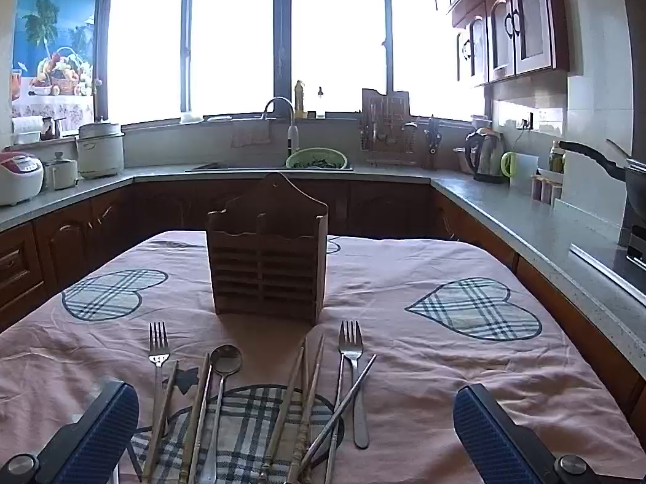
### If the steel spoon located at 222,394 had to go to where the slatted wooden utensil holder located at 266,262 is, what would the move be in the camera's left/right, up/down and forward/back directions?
right by 3.2 cm, then up by 11.9 cm, then forward by 11.0 cm

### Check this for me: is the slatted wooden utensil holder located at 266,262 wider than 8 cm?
yep

